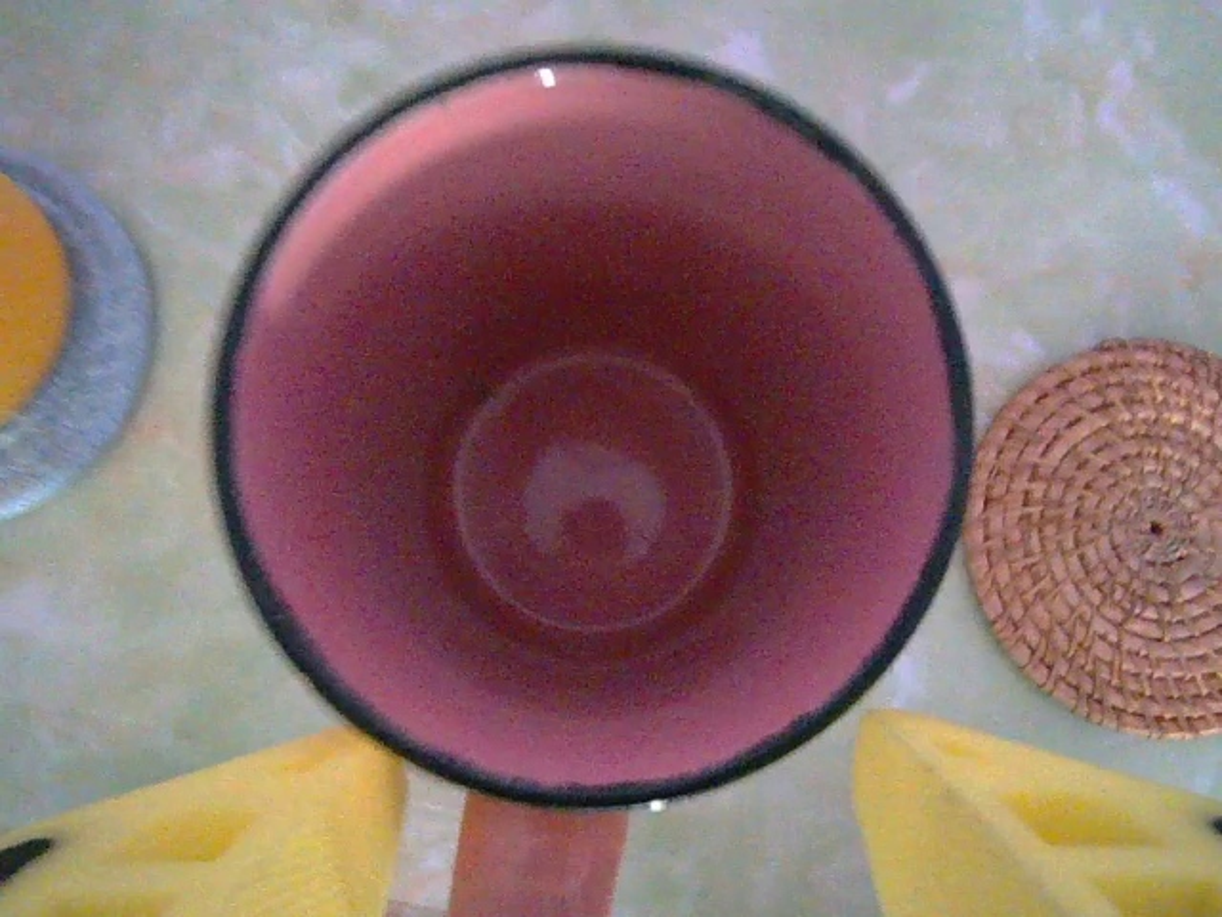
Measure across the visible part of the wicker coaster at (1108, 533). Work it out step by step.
True size: about 10.1 cm
Edges: (1093, 348), (1093, 721)
Size in the image = 721 - 348 = 373 px
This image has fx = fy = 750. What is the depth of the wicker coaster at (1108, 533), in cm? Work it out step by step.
Distance from the camera = focal length * true size / size in the image = 750 * 10.1 / 373 = 20.3 cm
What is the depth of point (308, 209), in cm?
8.6
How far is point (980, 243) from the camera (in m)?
0.214
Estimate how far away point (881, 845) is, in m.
0.085
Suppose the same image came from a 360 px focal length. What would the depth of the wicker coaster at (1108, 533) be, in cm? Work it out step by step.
Distance from the camera = focal length * true size / size in the image = 360 * 10.1 / 373 = 9.7 cm
